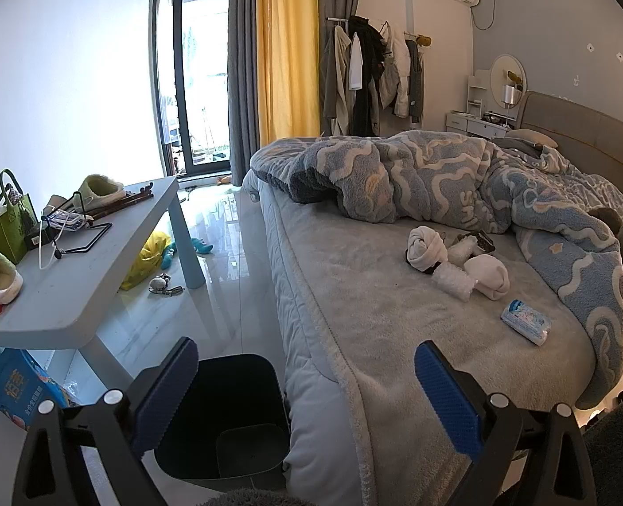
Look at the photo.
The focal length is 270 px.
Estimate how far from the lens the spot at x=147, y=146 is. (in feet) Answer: 5.7ft
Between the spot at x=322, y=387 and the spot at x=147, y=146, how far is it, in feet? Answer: 7.2ft
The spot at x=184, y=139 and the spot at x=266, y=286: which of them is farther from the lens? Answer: the spot at x=184, y=139
